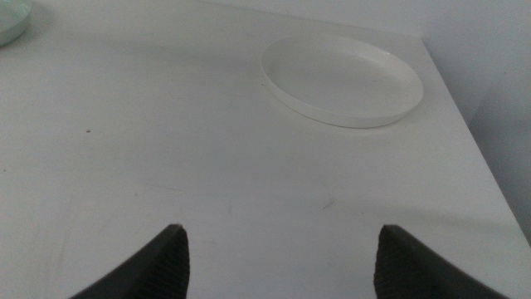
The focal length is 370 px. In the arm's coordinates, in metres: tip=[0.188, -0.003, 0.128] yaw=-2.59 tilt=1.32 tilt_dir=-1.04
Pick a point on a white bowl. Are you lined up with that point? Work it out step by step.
White bowl: pixel (341, 79)
Going straight down, the gripper lands: below the image
Offset right in the image ≈ 0.091 m
Offset up in the image ≈ 0.337 m
Image right, in the arm's axes = (cos(yaw), sin(yaw)) = (cos(-2.59), sin(-2.59)) = (-0.852, -0.524)
Image up, in the arm's axes = (-sin(yaw), cos(yaw)) = (0.524, -0.852)
Move = offset right × image right + offset up × image up = 0.091 × (-0.852, -0.524) + 0.337 × (0.524, -0.852) = (0.099, -0.335) m
New position = tip + move = (0.188, -0.003) + (0.099, -0.335) = (0.287, -0.338) m
Distance to move = √(0.099² + (-0.335)²) = 0.349 m
Lined up (within 0.02 m)? 0.349 ≥ 0.02, so no
